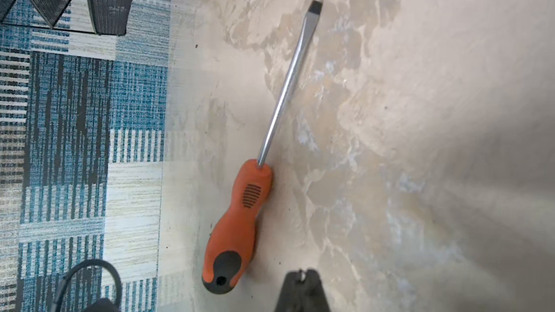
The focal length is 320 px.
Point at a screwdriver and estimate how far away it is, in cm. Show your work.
Position in the image: (232, 239)
Opposite edges: (215, 293), (312, 0)
Span in pixels = sqrt((312 - 215)^2 + (293 - 0)^2) = 309 px
True span ≈ 19.6 cm
Distance from the camera = focal length * true span / span in pixels = 320 * 19.6 / 309 = 20.3 cm
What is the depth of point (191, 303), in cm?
38.0
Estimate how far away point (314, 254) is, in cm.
16.1
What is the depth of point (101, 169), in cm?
68.9
